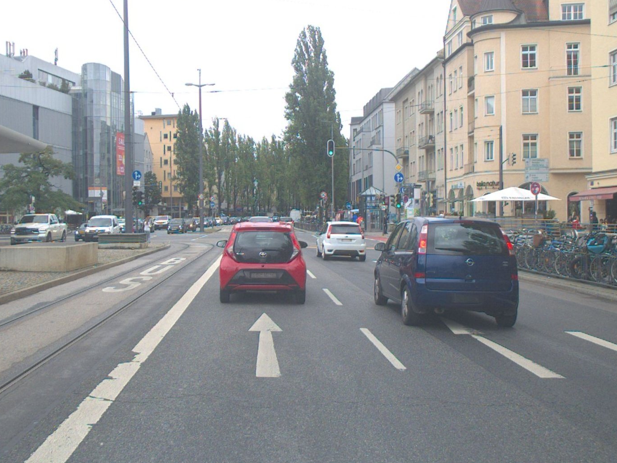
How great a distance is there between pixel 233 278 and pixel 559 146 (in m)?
57.0

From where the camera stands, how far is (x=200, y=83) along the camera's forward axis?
7316cm

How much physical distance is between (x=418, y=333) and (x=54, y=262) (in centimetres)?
1186

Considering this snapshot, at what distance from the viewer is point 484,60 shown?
2594 inches

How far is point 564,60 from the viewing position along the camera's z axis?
64.4m

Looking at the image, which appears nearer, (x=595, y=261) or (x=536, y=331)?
(x=536, y=331)

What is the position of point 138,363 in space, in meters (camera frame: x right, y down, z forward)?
(-1.80, 1.32, 7.60)

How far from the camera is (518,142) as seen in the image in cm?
6502

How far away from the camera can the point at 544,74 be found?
64.7m

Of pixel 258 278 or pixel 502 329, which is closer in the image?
pixel 502 329

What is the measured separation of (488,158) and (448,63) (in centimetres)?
1630

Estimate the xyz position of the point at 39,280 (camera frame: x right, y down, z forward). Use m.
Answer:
(-6.22, 1.08, 16.48)

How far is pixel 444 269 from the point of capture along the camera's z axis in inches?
403

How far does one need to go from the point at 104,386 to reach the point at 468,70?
69.1 m

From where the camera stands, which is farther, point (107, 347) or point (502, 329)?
point (502, 329)

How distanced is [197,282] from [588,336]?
9481 mm

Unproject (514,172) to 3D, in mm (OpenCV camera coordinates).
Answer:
(18225, -4972, 65105)

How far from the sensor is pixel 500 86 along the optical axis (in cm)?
6517

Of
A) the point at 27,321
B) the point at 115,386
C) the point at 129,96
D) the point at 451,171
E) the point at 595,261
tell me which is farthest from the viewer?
the point at 451,171

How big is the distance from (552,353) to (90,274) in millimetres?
14105

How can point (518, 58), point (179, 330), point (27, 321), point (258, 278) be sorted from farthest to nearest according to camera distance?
point (518, 58)
point (258, 278)
point (27, 321)
point (179, 330)

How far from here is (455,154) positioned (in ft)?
251

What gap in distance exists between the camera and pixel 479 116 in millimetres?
66473
